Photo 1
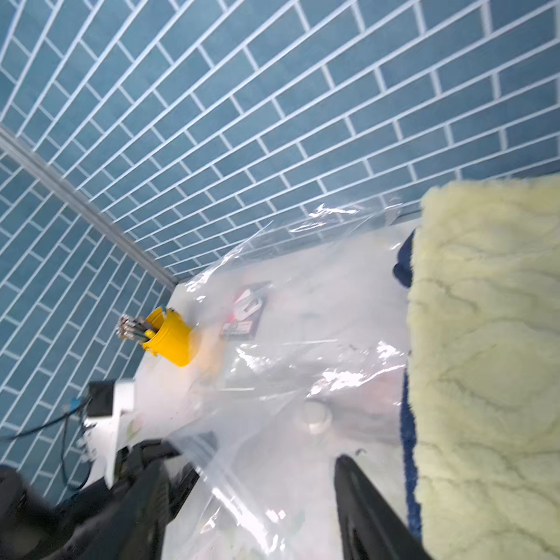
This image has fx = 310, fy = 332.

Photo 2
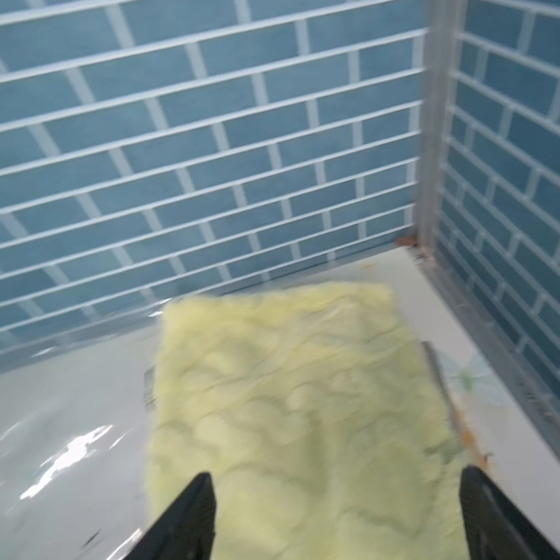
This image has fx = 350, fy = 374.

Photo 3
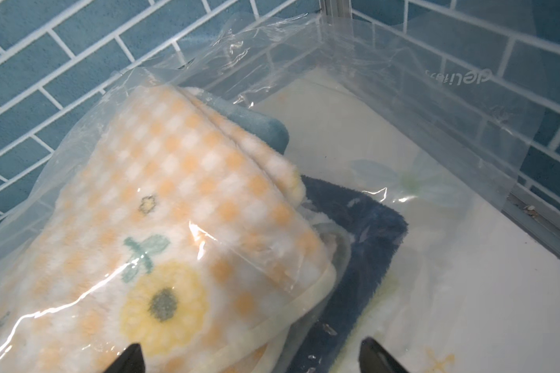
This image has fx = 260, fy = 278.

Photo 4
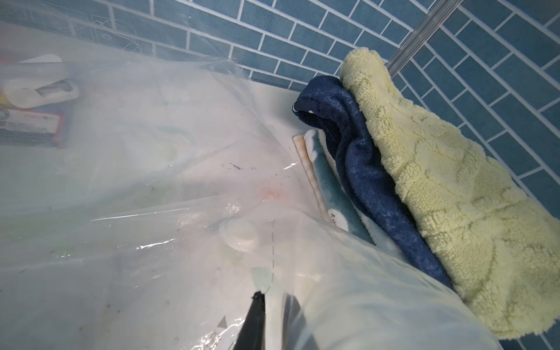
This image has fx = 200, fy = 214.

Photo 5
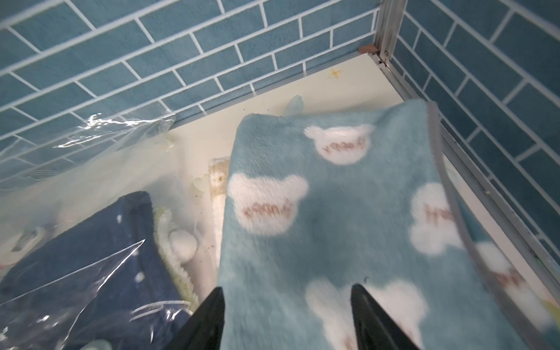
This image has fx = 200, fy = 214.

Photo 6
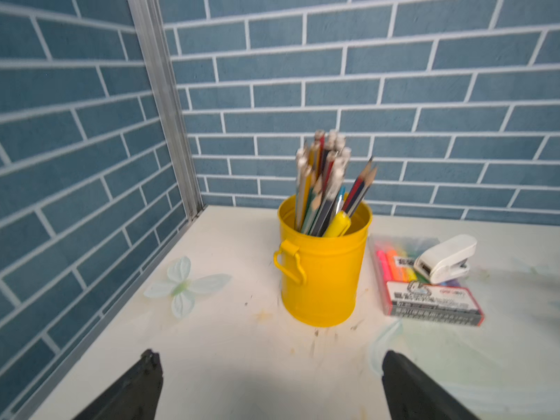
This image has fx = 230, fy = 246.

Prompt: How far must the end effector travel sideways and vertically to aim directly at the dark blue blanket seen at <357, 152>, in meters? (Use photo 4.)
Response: 0.116 right; 0.004 up

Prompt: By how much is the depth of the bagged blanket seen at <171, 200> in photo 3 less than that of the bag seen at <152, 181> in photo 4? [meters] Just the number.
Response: 0.089

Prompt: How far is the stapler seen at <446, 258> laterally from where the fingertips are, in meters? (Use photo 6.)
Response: 0.200 right

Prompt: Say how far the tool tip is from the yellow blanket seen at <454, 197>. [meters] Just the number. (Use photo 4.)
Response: 0.235

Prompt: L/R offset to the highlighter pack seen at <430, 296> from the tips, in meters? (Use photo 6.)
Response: 0.181 right

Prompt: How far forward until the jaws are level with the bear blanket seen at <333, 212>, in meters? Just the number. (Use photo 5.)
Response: 0.087

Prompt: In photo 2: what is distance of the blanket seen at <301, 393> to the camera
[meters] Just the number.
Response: 0.267

